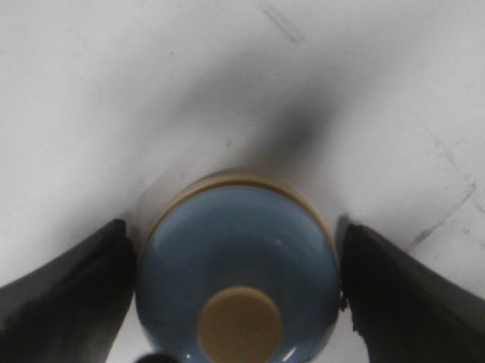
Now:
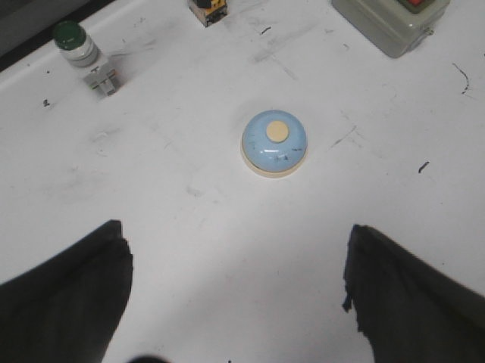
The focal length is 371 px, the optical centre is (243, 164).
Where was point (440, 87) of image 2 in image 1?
out of view
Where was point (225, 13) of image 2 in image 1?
out of view
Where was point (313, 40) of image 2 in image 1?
out of view
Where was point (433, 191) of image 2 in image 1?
out of view
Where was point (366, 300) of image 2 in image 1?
on the gripper
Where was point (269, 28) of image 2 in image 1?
out of view
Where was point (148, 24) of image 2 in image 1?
out of view
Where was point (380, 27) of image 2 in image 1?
out of view
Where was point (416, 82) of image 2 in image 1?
out of view
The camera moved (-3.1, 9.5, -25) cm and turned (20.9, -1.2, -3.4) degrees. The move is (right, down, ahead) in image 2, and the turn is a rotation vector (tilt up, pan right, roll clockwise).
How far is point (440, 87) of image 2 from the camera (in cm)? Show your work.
Match in image 1: out of view, so can't triangulate
Depth by eye ≈ 37.7 cm
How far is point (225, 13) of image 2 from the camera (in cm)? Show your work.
Match in image 1: out of view, so can't triangulate
Depth by eye ≈ 40.1 cm
